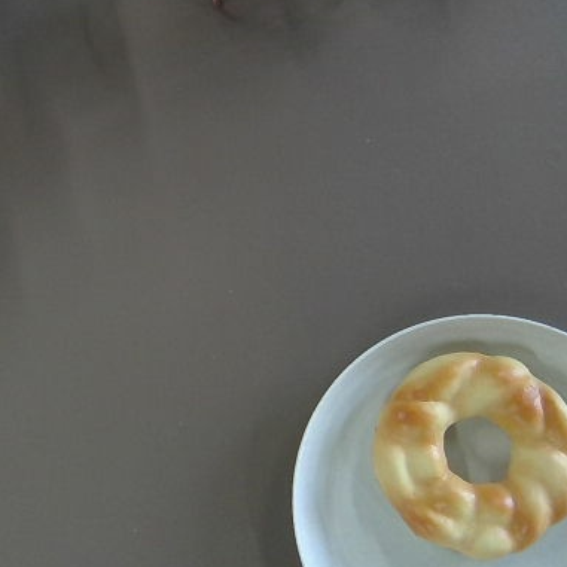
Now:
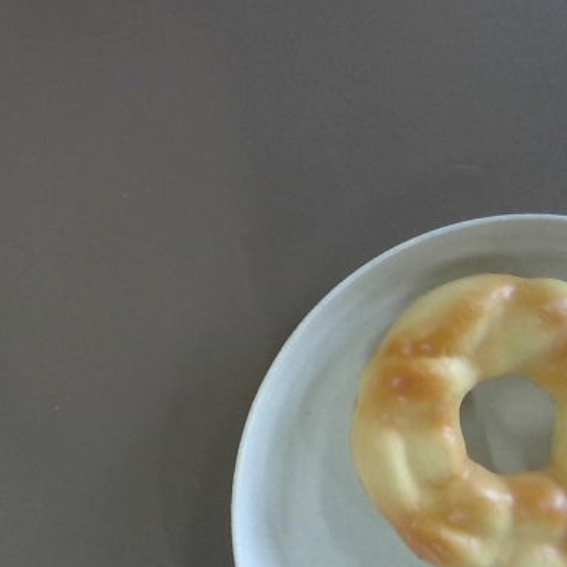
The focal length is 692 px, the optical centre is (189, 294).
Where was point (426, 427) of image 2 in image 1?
[419, 445]
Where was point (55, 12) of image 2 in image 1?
[193, 177]
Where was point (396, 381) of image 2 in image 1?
[401, 415]
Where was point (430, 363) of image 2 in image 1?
[422, 404]
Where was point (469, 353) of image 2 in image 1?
[448, 400]
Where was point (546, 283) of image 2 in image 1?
[501, 359]
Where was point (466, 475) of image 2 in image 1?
[445, 478]
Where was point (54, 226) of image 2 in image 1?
[185, 309]
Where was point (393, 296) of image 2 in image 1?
[402, 363]
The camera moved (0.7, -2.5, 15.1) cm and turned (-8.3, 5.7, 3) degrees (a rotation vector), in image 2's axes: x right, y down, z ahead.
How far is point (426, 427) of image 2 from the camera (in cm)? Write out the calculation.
Same point in image 1: (419, 445)
Lens distortion: small
With the camera's turn undone = (419, 445) rotated by (8.3, -5.7, -3) degrees = (346, 330)
Parallax in y = 330 - 427 = -97 px
Pixels from centre = 330 - 294 = 36 px
Depth = (focal length * move down - pixels from centre * move ahead) / parallax = (692 * (-2.5) - 36 * 15.1) / (-97) = (-1730 - 543.6) / (-97) = -2273.6 / (-97) = 23.4 cm
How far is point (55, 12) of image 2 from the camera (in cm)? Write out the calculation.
Same point in image 1: (193, 177)
Lens distortion: small
With the camera's turn undone = (193, 177) rotated by (8.3, -5.7, -3) degrees = (114, 71)
Parallax in x = 114 - 55 = 59 px
Pixels from centre = 114 - 189 = -75 px
Depth = (focal length * move right - pixels from centre * move ahead) / parallax = (692 * 0.7 - (-75) * 15.1) / 59 = (484.4 - (-1132.5)) / 59 = 1616.9 / 59 = 27.4 cm
